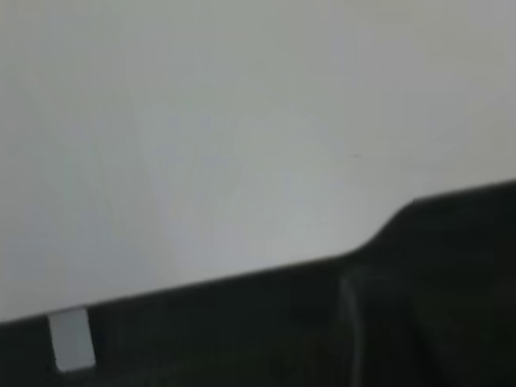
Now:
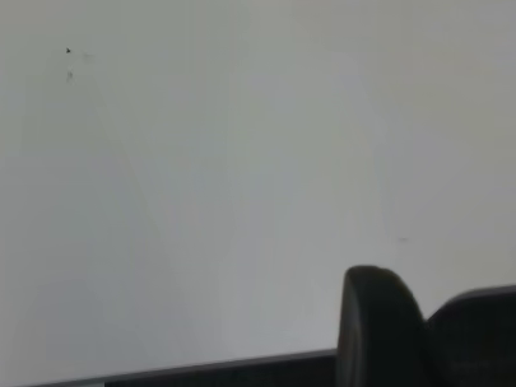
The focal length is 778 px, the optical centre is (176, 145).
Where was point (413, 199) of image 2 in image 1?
[365, 105]
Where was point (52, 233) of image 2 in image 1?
[17, 171]
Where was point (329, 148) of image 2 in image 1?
[281, 61]
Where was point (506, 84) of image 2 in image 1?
out of view
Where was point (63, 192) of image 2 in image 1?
[22, 129]
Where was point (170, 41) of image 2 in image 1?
out of view
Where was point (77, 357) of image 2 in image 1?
[55, 288]
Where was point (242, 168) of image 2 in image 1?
[198, 89]
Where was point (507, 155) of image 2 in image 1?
[453, 54]
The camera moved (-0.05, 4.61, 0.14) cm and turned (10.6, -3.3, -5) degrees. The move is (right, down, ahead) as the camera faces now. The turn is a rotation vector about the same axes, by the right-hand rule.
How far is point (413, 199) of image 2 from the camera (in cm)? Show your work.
Match in image 1: (365, 105)
Lens distortion: small
Without the rotation = (365, 105) rotated by (-10.6, 3.3, 5) degrees = (412, 269)
Parallax in y = 269 − 199 = 70 px
Pixels from centre = 269 − 145 = 124 px
Depth = (focal length × move down − pixels from centre × move ahead) ÷ parallax = (778 × 4.61 − 124 × 0.14) ÷ 70 = (3586.58 − 17.36) ÷ 70 = 3569.22 ÷ 70 = 51.0 cm
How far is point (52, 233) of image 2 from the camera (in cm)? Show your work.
Match in image 1: (17, 171)
Lens distortion: small
Without the rotation = (17, 171) rotated by (-10.6, 3.3, 5) degrees = (52, 304)
Parallax in y = 304 − 233 = 71 px
Pixels from centre = 304 − 145 = 159 px
Depth = (focal length × move down − pixels from centre × move ahead) ÷ parallax = (778 × 4.61 − 159 × 0.14) ÷ 71 = (3586.58 − 22.26) ÷ 71 = 3564.32 ÷ 71 = 50.2 cm
